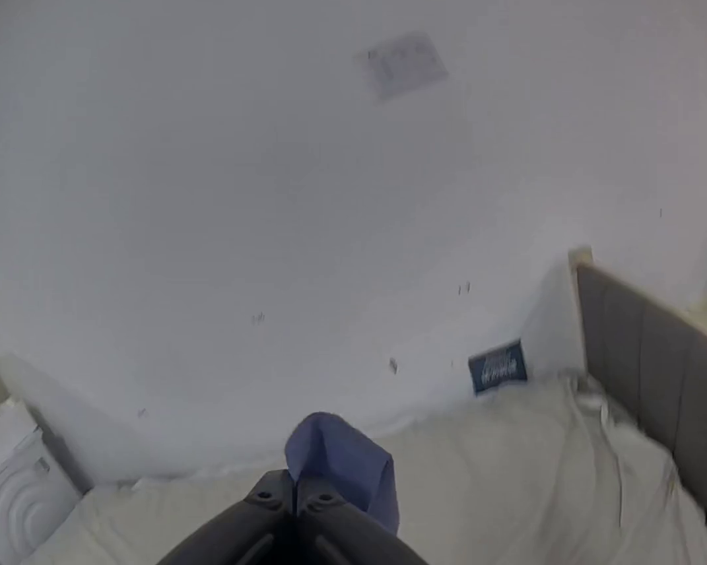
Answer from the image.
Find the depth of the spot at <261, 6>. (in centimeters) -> approx. 89.4 centimeters
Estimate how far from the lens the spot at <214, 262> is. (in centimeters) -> approx. 108.7 centimeters
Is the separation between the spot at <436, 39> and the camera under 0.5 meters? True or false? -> false
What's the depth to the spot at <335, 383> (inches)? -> approx. 45.4 inches
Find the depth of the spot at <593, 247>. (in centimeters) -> approx. 101.1 centimeters
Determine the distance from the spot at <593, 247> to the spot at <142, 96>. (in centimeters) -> approx. 146.5 centimeters
